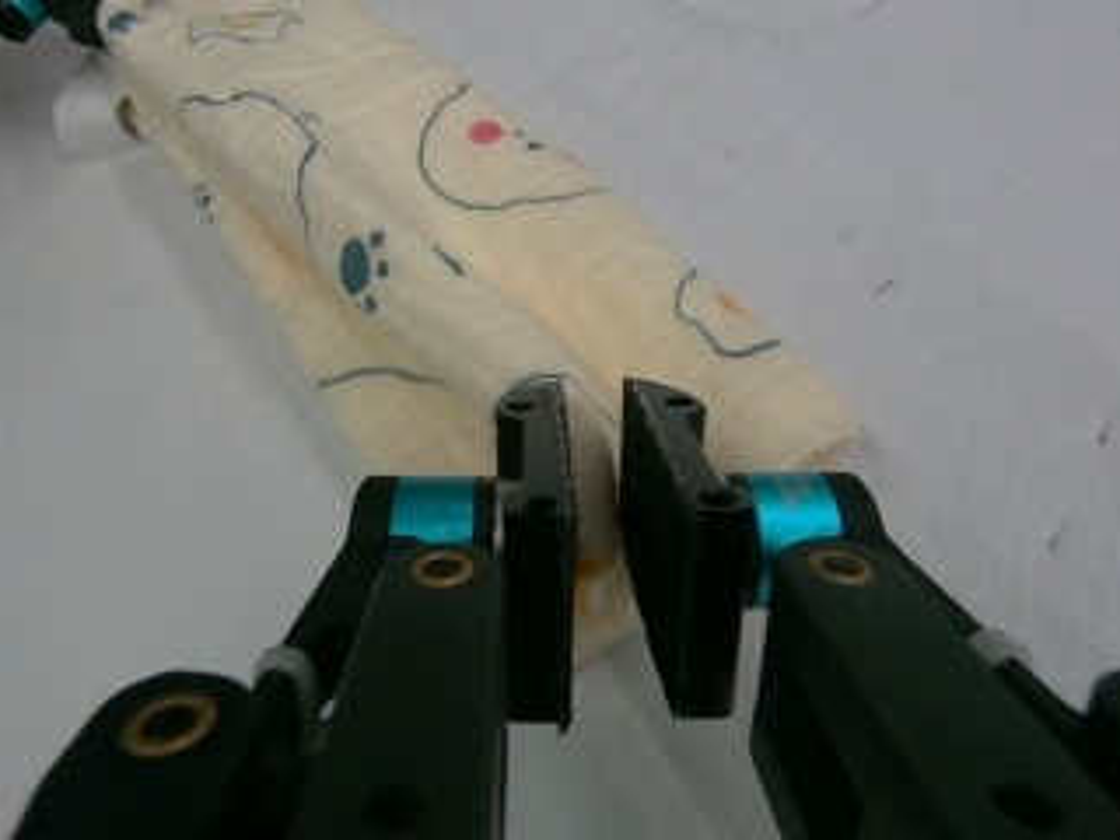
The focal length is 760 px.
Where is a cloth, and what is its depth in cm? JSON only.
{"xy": [460, 274], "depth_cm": 13.4}
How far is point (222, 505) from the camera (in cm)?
16.5
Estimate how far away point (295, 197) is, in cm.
17.3
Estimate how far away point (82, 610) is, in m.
0.16
